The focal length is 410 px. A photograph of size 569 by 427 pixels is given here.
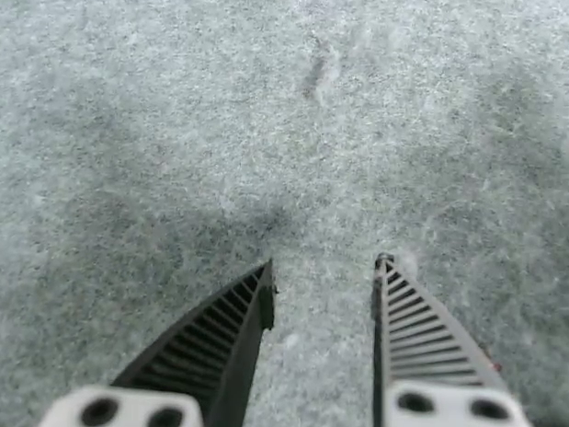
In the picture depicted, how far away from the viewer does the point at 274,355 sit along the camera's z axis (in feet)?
0.543

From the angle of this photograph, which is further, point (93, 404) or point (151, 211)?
point (151, 211)

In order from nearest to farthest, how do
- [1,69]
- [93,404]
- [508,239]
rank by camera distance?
[93,404]
[508,239]
[1,69]

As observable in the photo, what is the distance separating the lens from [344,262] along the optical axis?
18.1 centimetres

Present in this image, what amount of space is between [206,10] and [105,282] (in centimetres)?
16.2

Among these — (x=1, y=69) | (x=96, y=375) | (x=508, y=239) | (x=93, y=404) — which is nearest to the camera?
(x=93, y=404)

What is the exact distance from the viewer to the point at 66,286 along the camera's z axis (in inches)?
6.89

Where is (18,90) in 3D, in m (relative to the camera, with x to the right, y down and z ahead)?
(-0.137, -0.063, 0.215)

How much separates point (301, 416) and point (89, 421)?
10.2 centimetres

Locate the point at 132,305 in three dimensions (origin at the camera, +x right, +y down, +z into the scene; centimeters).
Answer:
(-6.3, 3.8, 17.2)

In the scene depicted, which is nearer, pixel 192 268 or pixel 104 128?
pixel 192 268

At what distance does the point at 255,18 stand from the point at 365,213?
13.2cm

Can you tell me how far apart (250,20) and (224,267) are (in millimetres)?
145

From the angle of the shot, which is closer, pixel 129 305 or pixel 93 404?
pixel 93 404

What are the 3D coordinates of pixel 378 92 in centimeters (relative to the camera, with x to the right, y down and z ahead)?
(4.9, -6.4, 21.9)

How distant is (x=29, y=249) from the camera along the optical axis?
7.13 inches

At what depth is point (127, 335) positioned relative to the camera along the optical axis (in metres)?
0.168

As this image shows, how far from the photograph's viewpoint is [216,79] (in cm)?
22.0

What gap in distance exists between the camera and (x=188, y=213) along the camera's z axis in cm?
18.9

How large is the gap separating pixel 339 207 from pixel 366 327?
0.054 meters

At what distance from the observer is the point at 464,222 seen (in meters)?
0.190

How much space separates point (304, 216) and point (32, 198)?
125mm

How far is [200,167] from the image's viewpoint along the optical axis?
0.199 metres
